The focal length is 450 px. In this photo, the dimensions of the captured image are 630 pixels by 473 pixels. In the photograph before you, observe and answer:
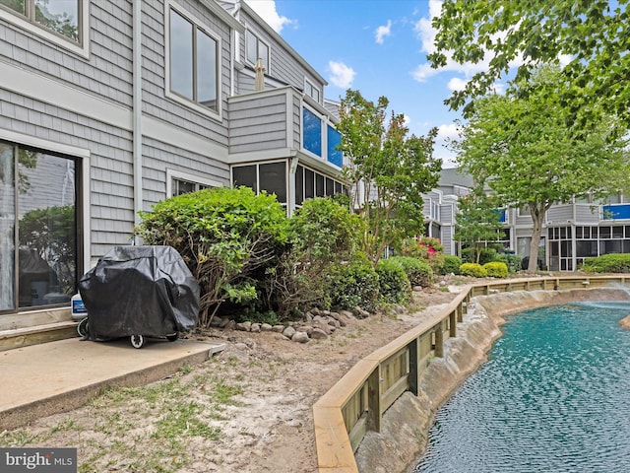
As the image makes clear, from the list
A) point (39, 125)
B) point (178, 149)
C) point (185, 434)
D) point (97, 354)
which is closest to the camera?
point (185, 434)

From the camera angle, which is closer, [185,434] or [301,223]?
[185,434]

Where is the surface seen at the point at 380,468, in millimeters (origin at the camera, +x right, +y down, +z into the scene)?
(582, 2060, 3988)

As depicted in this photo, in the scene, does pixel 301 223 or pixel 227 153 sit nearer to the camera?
pixel 301 223

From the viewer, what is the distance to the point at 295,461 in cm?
278

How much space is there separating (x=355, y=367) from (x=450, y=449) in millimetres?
1531

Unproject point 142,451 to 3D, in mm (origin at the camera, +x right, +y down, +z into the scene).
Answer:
(-1058, 1317, 2748)

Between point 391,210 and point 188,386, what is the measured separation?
7.63 meters

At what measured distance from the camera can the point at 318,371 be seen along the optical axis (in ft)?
16.0

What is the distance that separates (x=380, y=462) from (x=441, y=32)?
465cm

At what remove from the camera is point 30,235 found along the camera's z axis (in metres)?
5.45

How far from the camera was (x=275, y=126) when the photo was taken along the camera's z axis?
8.81m

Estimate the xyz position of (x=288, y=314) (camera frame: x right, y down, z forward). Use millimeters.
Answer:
(-422, 1267, 7266)

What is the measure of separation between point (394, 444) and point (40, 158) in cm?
535

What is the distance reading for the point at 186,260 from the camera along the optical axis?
605cm

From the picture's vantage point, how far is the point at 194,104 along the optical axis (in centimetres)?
830

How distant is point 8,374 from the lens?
3.74m

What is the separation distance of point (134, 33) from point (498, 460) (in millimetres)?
7649

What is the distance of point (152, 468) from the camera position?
2.57 meters

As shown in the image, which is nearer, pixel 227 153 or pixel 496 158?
pixel 227 153

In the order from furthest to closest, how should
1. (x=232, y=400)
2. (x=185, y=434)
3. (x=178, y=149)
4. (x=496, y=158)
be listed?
(x=496, y=158), (x=178, y=149), (x=232, y=400), (x=185, y=434)

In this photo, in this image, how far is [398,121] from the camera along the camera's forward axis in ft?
35.5

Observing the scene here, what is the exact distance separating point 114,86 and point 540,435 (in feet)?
24.5
